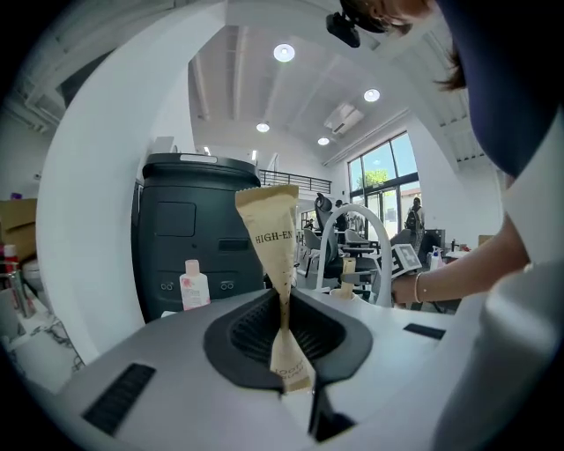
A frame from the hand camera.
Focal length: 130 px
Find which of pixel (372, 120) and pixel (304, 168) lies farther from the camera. pixel (304, 168)
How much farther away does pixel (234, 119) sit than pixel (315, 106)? approx. 0.73 m
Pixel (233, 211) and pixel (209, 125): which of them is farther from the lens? pixel (209, 125)
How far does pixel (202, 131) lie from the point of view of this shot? approx. 4.35 m
